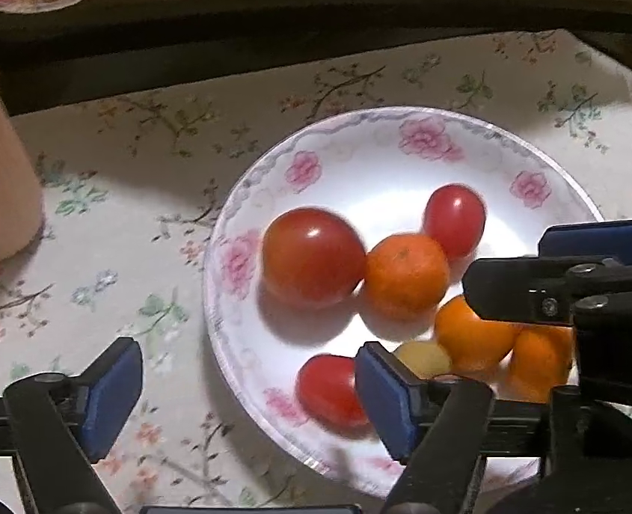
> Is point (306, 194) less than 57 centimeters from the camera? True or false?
true
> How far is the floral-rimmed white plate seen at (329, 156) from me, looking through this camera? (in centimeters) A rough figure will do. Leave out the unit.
26
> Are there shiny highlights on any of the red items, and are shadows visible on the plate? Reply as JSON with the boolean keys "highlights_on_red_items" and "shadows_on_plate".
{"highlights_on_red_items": true, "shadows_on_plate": true}
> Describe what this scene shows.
A round plate holding several red and orange fruits or vegetables, plus one yellowish-green piece, sits on a patterned cloth. Black gripper parts with blue pads reach in from the lower and right edges, hiding some of the plate. A smooth, pale beige object is partly visible at the left edge.
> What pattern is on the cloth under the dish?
Small flowers, leaves and thin branches
